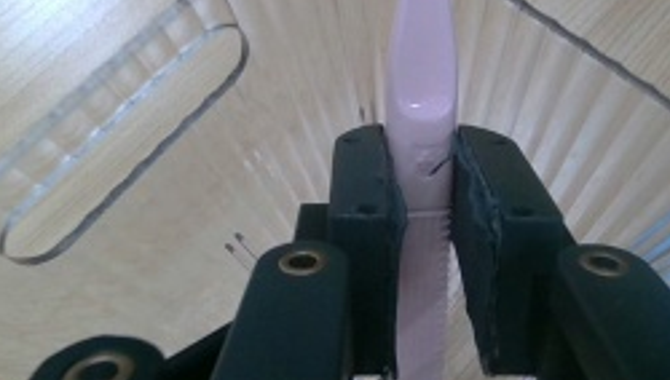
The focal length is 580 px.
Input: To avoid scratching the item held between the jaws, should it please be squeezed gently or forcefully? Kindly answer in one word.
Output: Gently
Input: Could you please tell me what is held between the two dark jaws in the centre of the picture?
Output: It is a long, pale pink item with a smooth upper part and small ridges or teeth along its lower part.
Input: Checking: how far is the point at [424, 65] from my camera right now, in cm? Reply in plain English.
Output: The distance between the lens and the point at [424, 65] is 9.3 cm.
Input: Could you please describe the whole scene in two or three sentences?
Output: A dark gripper is holding a long, pale pink item upright in the middle of the view. Around and behind it is clear, ribbed material with a rounded slot at the upper left, and a light wood-grain surface shows through it.
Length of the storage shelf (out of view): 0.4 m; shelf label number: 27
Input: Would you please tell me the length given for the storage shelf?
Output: The storage shelf's length is given as 0.4 m.
